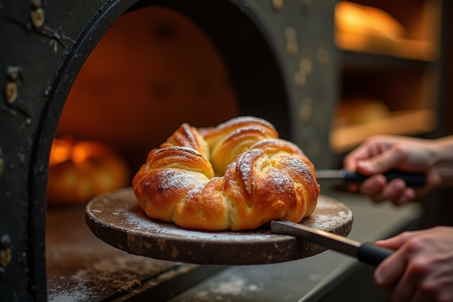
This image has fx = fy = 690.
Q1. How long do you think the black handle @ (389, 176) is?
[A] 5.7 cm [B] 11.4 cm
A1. B

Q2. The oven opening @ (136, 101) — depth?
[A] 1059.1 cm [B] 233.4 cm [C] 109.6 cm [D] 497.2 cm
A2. C

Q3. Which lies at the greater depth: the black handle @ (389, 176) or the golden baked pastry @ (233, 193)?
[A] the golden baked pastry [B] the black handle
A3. B

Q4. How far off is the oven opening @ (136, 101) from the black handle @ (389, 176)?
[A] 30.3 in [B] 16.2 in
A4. B

